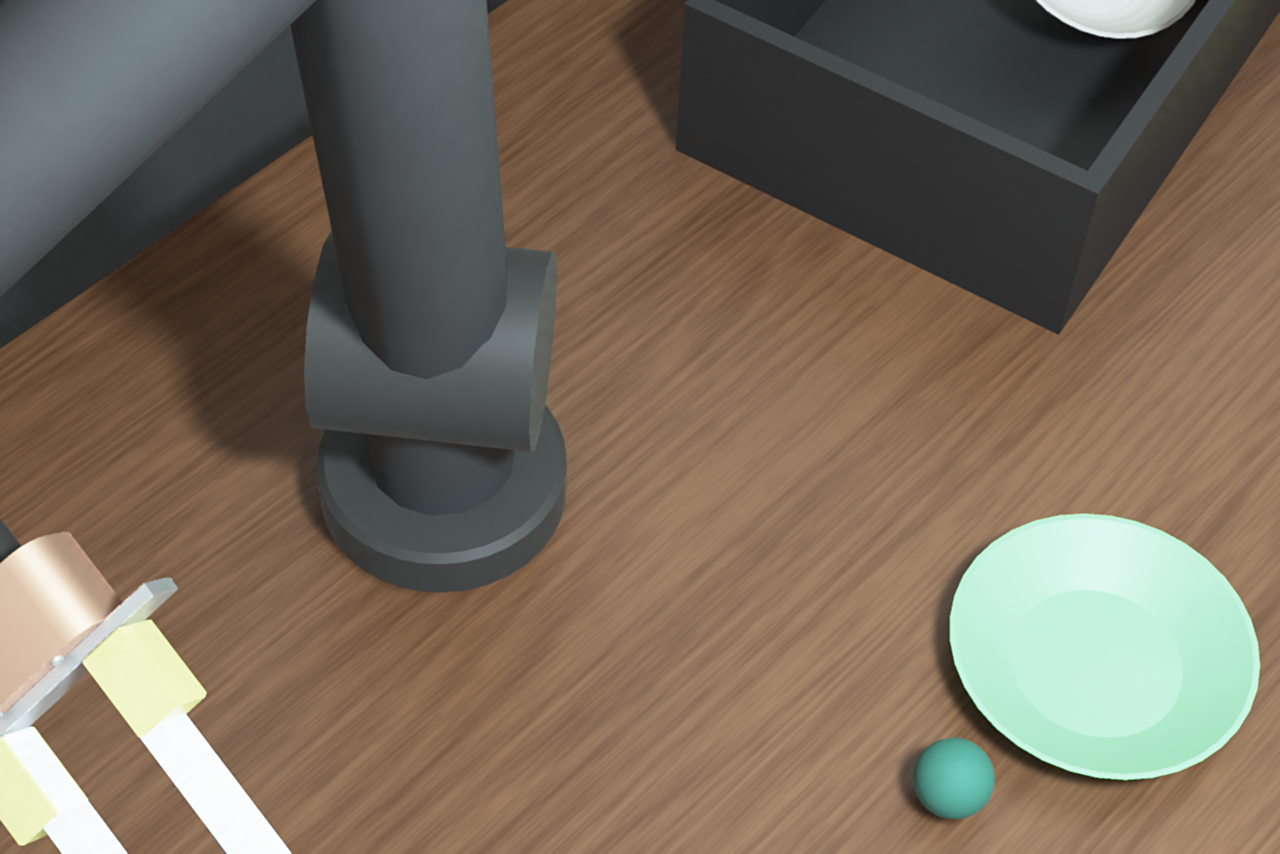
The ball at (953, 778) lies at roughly four feet from the camera.
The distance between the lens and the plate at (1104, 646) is four feet.
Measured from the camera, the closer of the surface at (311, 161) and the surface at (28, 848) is the surface at (28, 848).
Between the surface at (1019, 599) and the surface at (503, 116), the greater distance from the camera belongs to the surface at (503, 116).
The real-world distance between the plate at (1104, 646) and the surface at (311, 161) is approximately two feet.
